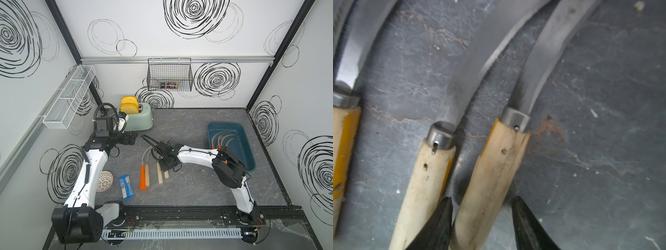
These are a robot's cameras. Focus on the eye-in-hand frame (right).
**Question:** Which side of the fingers is the wooden handle at column 497, row 164 on, and how far over? No need to be exact. Use a full sentence.
**Answer:** Laterally, the wooden handle at column 497, row 164 lies away from the gripper tips by 8 millimetres to the right.

**Question:** vertical gripper-frame offset to the wooden handle at column 497, row 164? No need to be exact. Use a full sentence.
**Answer:** In the wrist view, the vertical jog that puts the tool tip in line with the wooden handle at column 497, row 164 is 37 millimetres up.

**Question:** What's the depth of the wooden handle at column 497, row 164 in this frame? No need to be exact. Use a full sentence.
**Answer:** The estimated depth of the wooden handle at column 497, row 164 from the camera is 75 millimetres.

